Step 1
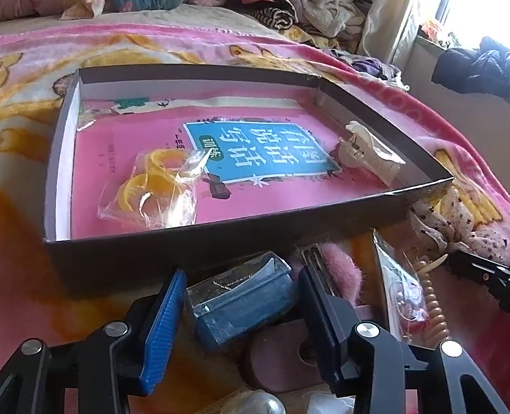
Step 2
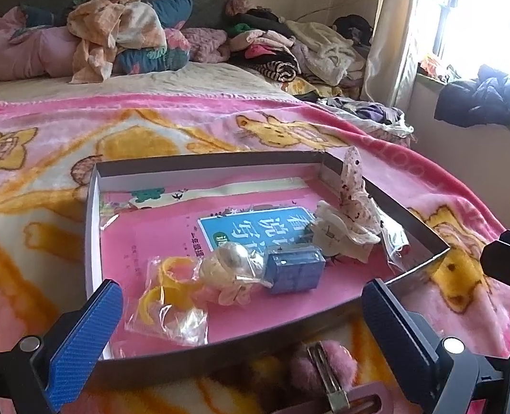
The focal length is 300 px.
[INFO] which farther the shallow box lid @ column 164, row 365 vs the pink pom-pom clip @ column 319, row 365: pink pom-pom clip
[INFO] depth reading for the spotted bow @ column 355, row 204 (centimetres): 27
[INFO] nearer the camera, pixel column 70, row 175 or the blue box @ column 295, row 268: blue box @ column 295, row 268
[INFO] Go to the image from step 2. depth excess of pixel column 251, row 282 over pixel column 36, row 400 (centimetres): 14
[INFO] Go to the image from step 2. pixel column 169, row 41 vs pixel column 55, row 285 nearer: pixel column 55, row 285
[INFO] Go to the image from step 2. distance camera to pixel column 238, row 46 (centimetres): 155
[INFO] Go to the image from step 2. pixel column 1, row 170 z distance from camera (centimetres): 29
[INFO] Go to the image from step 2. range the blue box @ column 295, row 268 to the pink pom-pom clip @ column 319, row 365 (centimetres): 8
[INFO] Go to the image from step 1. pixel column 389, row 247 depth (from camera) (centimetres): 18
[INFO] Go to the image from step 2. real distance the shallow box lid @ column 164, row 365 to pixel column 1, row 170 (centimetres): 36
